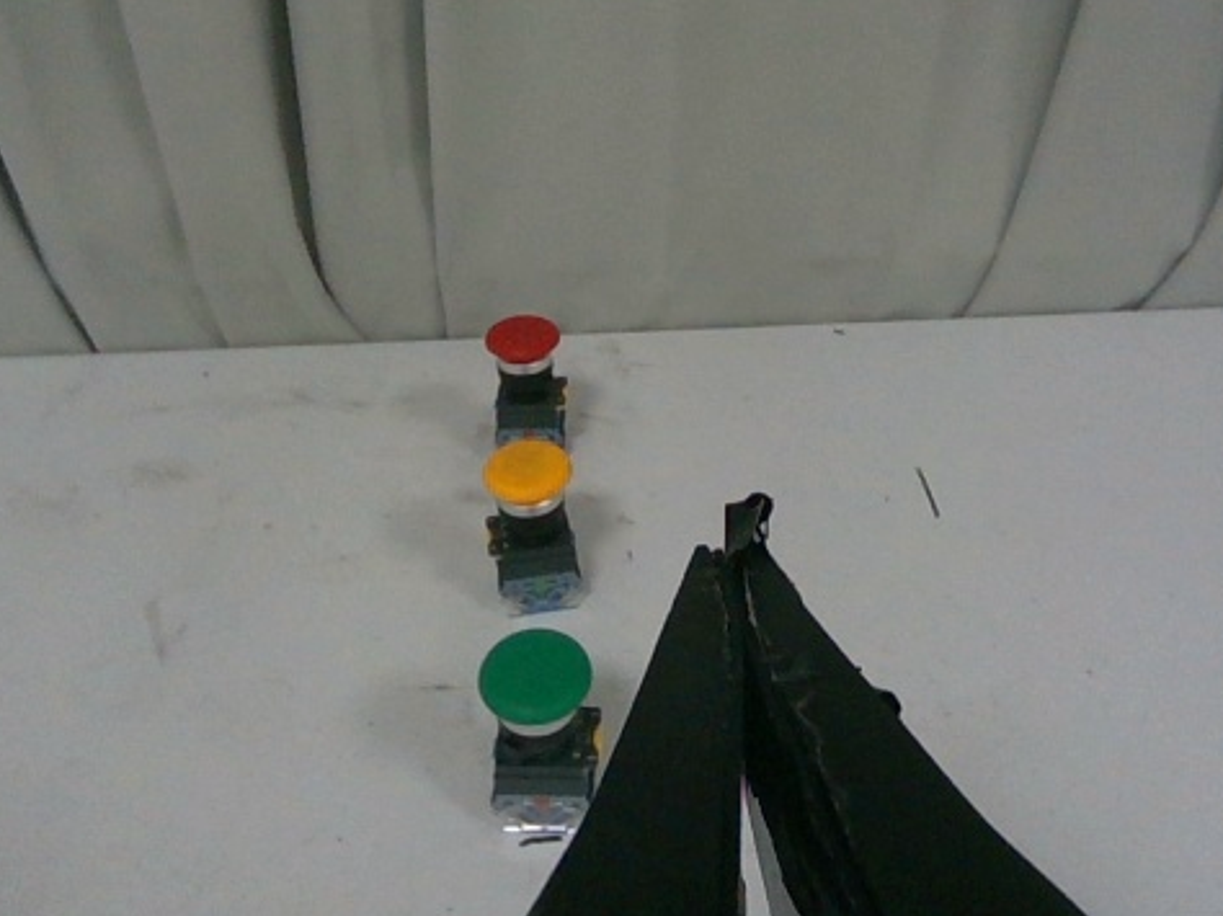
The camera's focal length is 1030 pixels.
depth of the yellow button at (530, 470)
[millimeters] 438
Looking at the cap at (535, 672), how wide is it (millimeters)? 38
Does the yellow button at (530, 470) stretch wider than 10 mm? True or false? True
